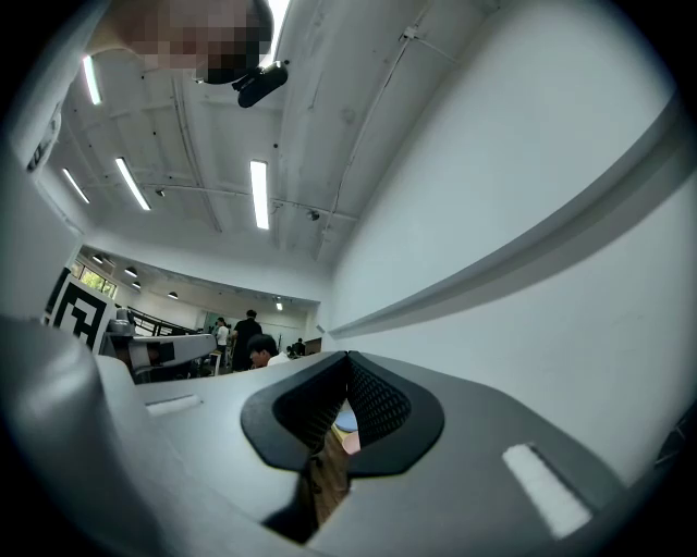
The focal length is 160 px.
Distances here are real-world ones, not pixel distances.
How far are the point at (398, 345) and the point at (341, 265) from each other? Roughly 2.09 m.
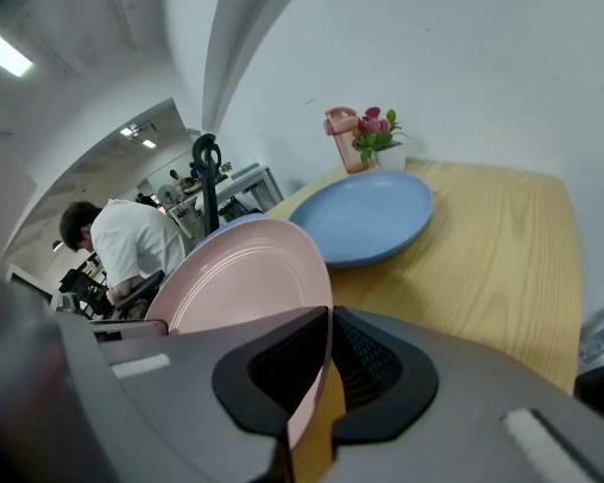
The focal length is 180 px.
How far are the point at (176, 252) and the point at (435, 208) from each other? Roughly 0.95 m.
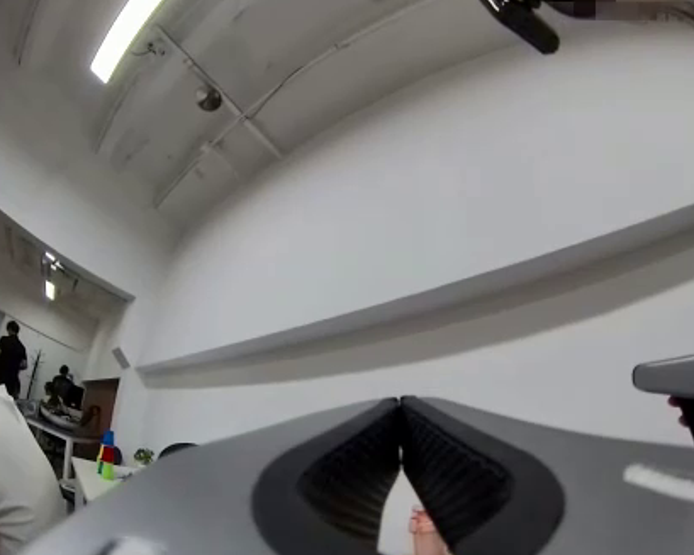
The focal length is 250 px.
How far are the point at (599, 246) and the point at (489, 48) from each other? Roughly 1.65 m.
